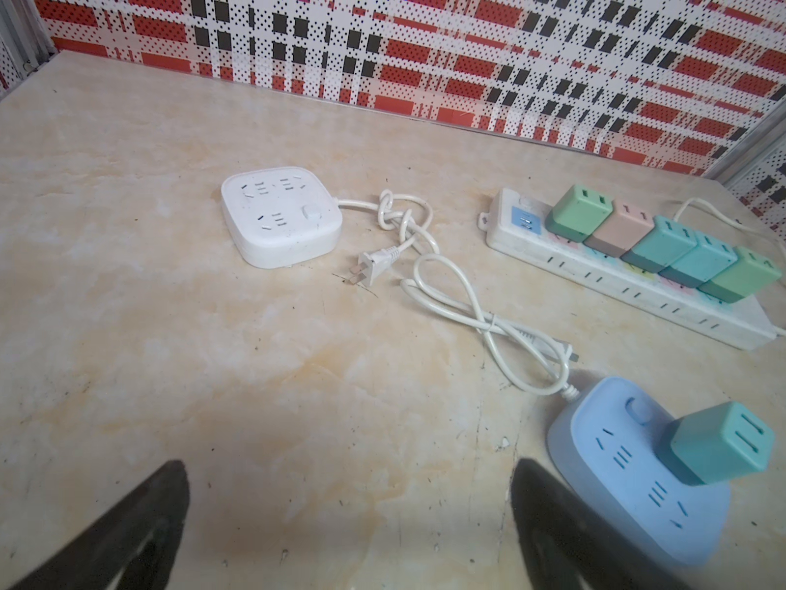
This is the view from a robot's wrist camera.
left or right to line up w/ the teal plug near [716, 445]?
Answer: right
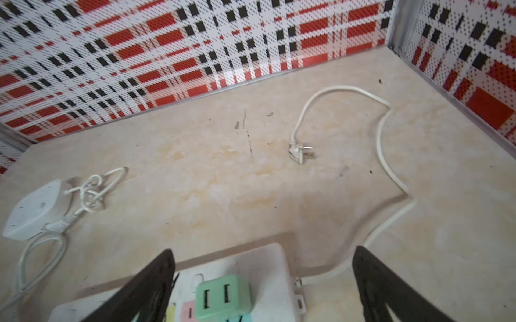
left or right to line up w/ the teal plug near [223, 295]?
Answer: left
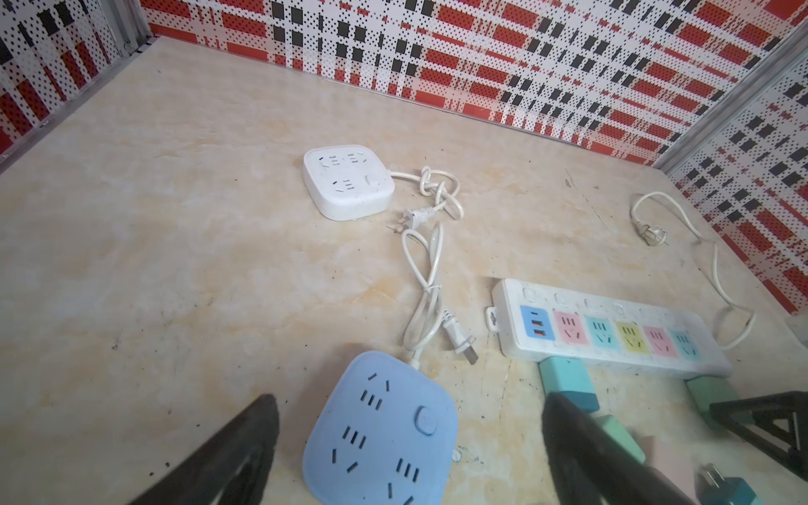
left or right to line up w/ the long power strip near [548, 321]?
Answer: right
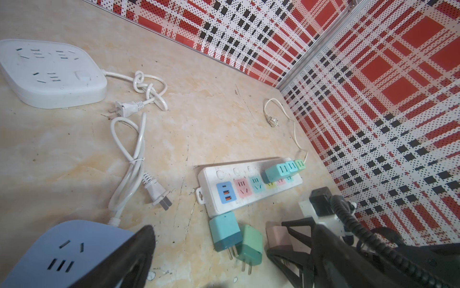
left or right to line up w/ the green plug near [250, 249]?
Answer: right
